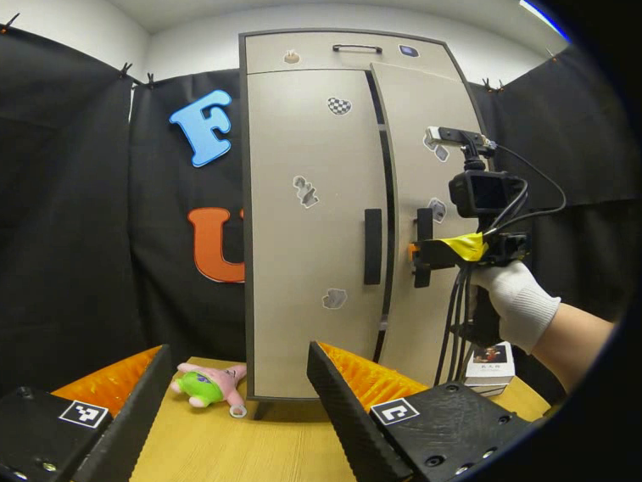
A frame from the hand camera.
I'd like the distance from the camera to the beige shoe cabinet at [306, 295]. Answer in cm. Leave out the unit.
49.8
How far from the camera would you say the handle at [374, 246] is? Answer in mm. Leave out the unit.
490
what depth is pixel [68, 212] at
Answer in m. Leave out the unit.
0.559
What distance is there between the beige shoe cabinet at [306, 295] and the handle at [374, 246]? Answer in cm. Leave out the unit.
16.0
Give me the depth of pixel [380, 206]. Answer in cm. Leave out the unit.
49.5
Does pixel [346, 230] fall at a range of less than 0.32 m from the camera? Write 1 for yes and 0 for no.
0
